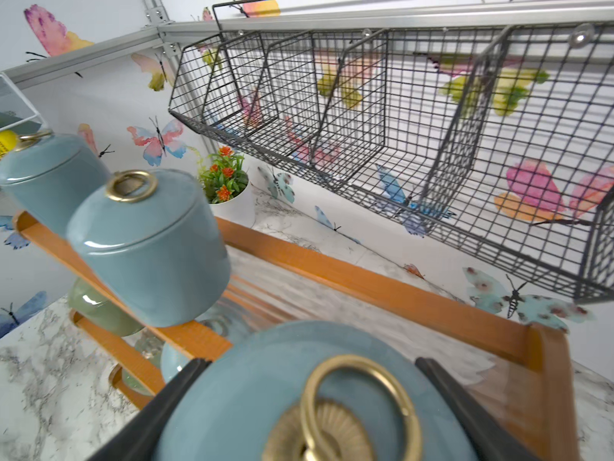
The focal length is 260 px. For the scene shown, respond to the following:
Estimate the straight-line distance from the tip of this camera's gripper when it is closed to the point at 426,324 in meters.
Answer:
0.098

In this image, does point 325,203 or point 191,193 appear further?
point 325,203

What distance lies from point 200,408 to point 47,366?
2.212 feet

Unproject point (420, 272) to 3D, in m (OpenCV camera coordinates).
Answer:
(0.224, 0.077, 0.510)

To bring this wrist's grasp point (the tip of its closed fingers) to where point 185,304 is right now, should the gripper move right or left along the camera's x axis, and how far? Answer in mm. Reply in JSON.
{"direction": "left", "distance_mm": 78}

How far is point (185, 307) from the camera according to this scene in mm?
168

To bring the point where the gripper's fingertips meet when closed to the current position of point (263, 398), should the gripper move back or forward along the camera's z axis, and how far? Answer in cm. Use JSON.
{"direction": "back", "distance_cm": 3.4}

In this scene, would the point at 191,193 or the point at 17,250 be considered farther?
the point at 17,250

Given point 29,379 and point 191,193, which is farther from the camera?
point 29,379

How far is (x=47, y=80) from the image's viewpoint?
1.701 feet

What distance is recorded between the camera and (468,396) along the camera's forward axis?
0.225ft

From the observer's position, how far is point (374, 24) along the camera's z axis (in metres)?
0.281

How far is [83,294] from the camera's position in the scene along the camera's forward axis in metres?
0.293

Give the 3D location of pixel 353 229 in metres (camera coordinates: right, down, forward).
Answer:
(0.105, -0.003, 0.581)

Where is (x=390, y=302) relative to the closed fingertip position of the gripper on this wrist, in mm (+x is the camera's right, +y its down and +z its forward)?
(56, -5, 76)

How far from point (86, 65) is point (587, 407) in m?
1.028

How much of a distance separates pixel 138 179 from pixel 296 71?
0.351 meters

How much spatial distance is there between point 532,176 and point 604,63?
11.2cm

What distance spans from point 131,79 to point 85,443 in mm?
688

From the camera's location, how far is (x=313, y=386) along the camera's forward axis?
0.061 meters

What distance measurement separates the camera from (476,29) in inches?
8.98

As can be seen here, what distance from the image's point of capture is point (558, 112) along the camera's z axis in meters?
0.244

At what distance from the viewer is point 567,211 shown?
0.284 meters

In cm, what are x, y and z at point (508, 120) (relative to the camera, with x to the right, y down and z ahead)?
(21.4, -10.9, 27.4)

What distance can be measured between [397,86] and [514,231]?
9.08 inches

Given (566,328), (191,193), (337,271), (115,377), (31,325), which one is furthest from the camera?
(31,325)

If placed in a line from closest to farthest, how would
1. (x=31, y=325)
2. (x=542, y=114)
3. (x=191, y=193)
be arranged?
(x=191, y=193) → (x=542, y=114) → (x=31, y=325)
